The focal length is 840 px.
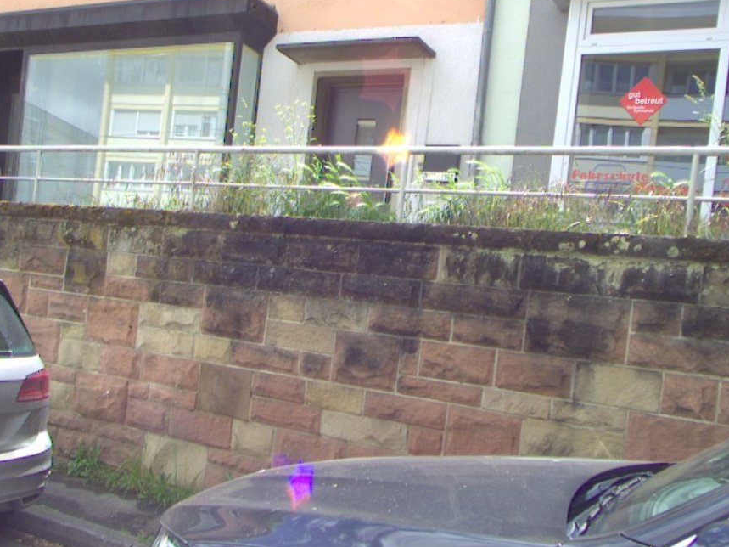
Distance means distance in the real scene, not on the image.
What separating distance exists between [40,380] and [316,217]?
1806 millimetres

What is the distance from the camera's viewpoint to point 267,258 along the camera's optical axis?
5.13 m

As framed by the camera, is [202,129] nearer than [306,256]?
No

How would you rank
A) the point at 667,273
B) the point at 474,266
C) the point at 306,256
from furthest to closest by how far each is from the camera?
the point at 306,256 > the point at 474,266 > the point at 667,273

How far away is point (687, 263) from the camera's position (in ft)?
13.3

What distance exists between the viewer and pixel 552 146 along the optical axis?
4562 millimetres

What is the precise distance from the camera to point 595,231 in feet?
14.0

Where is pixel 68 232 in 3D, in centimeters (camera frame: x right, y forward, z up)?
(-215, 597, 28)

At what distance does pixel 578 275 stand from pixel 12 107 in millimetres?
10525

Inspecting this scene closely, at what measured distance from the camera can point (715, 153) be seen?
4.20m

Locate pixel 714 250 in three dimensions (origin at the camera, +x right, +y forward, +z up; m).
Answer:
(1.61, 4.00, 0.09)

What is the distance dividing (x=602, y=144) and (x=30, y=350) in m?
3.14

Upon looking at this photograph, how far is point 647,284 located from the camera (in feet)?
13.5

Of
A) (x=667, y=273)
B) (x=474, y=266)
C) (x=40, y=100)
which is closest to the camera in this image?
(x=667, y=273)

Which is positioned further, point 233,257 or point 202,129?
point 202,129

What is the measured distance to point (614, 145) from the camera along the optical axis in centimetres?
442

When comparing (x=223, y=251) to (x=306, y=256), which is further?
(x=223, y=251)

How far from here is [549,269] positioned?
4.32m

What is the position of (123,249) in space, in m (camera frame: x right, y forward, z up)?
(-1.68, 5.74, 0.16)

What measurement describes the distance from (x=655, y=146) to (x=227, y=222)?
99.2 inches

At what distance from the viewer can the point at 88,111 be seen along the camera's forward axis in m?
10.8

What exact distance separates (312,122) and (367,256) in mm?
1085

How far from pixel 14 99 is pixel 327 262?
924 centimetres
